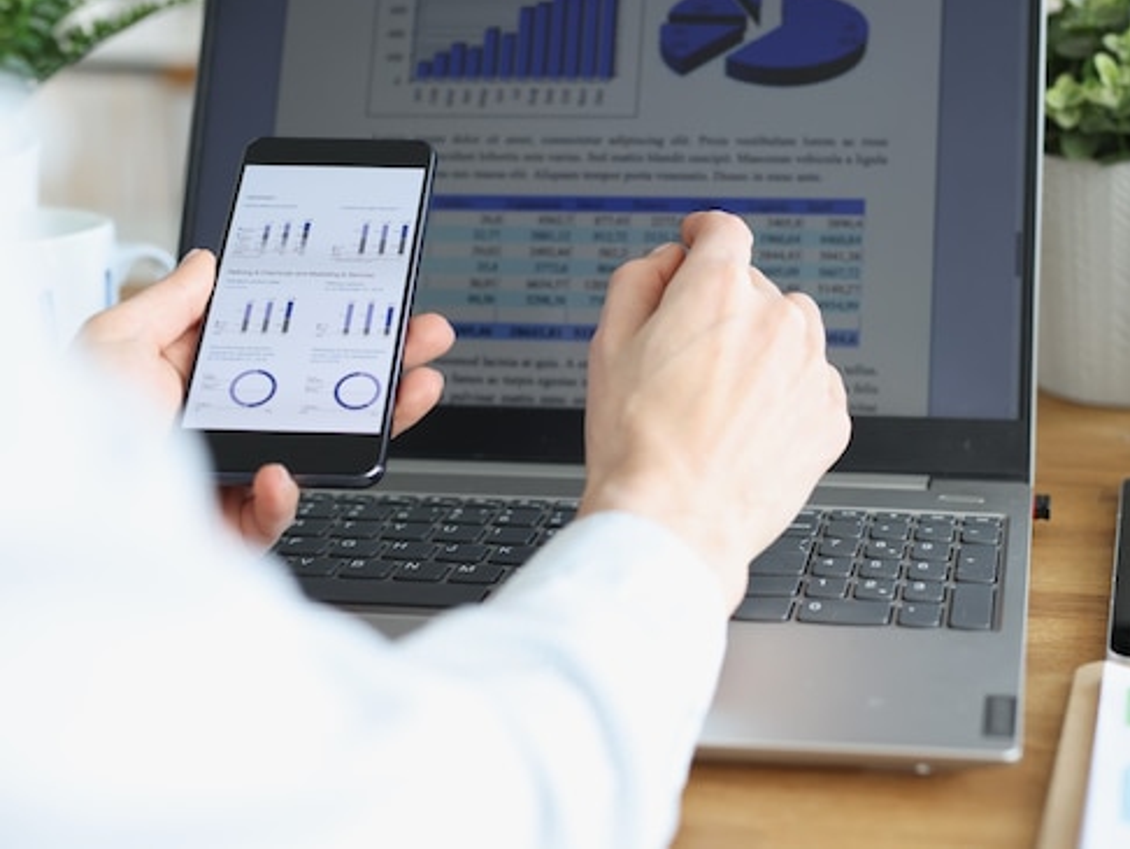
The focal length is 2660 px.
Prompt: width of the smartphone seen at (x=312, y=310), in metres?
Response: 0.078 m.

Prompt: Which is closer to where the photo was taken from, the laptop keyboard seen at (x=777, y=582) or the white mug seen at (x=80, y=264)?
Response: The laptop keyboard.

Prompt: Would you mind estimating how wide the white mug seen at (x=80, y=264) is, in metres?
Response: 0.070 m.

